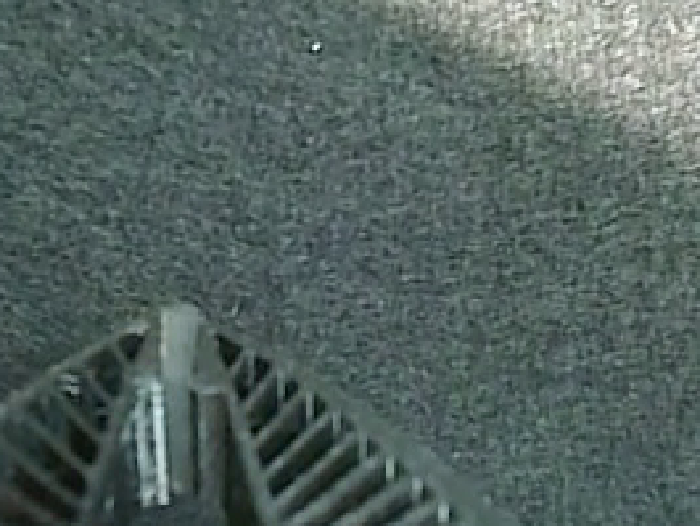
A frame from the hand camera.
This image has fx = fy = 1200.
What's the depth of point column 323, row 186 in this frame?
17.8cm

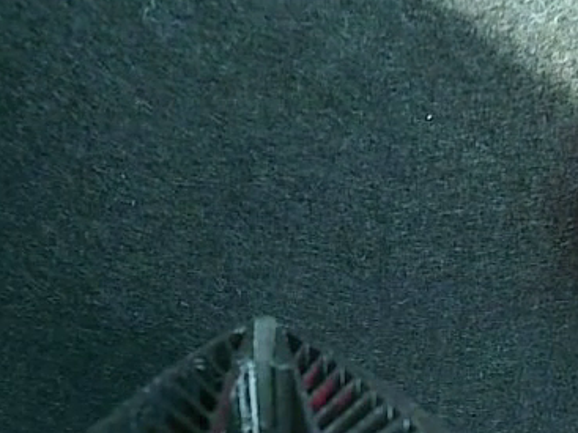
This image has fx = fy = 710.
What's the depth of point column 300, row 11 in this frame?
18.1cm

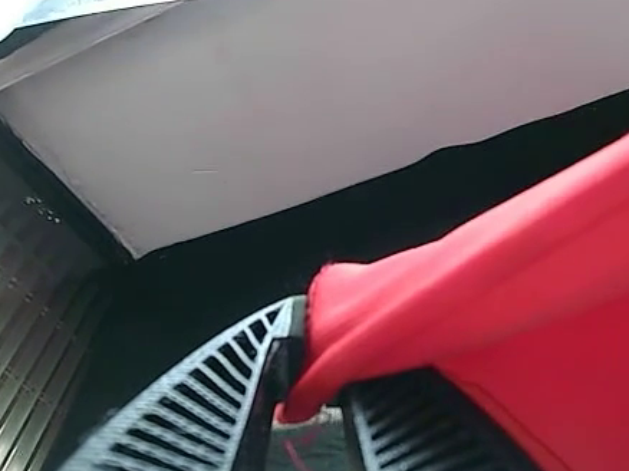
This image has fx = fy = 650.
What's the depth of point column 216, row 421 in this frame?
9.8cm

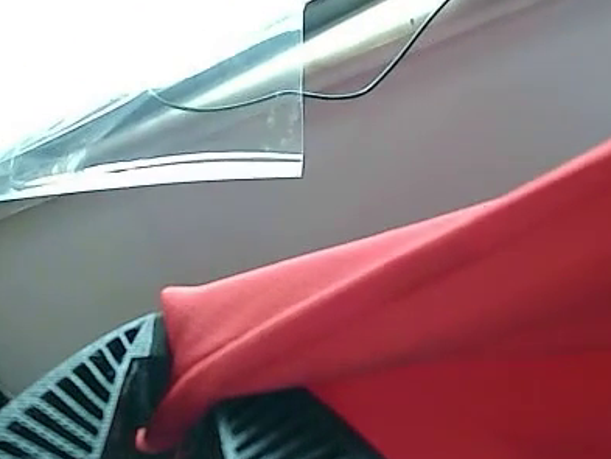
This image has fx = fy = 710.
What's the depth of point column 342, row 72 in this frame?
63.4cm

